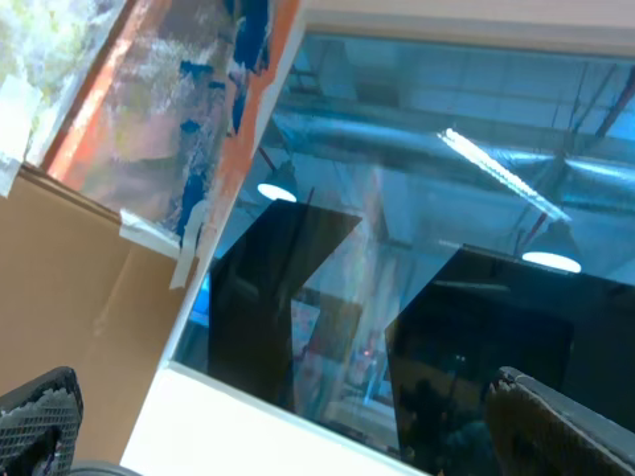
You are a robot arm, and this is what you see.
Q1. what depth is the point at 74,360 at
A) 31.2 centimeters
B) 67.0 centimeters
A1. B)

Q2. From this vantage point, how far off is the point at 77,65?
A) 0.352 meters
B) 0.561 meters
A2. B)

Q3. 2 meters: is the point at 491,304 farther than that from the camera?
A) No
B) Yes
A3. A)

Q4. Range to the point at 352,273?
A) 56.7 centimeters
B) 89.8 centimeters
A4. B)

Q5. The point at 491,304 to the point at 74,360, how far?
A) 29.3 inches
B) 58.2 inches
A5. A)

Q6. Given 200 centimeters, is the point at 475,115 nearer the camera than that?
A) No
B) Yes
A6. B)

